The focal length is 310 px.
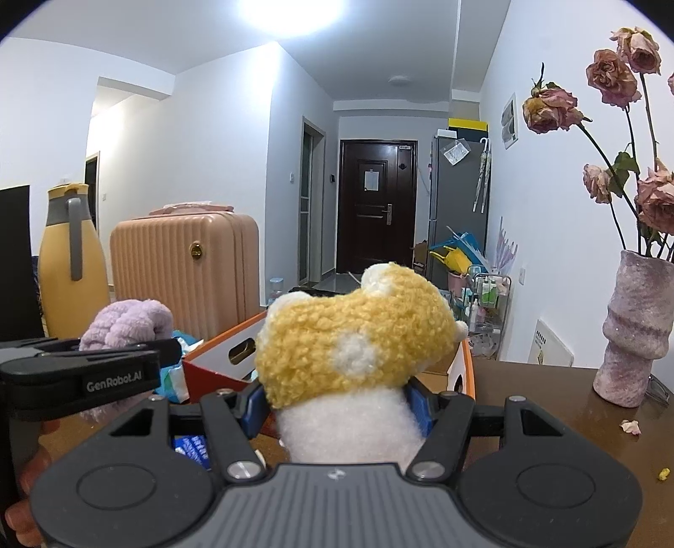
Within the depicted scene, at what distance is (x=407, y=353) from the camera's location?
0.371 feet

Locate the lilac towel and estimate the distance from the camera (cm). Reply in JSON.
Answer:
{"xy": [126, 324], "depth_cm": 16.3}

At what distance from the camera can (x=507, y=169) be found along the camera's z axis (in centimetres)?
184.3

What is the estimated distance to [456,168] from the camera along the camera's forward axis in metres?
2.533

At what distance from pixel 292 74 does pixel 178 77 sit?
1.321 metres

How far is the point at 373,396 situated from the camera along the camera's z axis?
0.332 ft

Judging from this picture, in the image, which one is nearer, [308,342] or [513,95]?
[308,342]

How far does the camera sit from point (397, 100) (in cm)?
367.8

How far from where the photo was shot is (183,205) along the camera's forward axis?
1.759 ft

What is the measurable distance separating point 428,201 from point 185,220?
4335 millimetres

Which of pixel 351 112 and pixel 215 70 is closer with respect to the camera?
pixel 215 70

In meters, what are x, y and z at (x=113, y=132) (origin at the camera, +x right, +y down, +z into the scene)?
(-2.972, -2.276, 2.880)

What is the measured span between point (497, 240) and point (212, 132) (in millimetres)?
2765

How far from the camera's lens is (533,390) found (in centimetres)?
40.7

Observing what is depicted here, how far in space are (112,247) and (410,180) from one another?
4.377m

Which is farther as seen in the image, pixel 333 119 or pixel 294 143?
pixel 333 119

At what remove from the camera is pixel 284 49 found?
2.335 meters

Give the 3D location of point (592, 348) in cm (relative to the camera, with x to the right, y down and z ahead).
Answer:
(80.7, 14.0, 74.1)
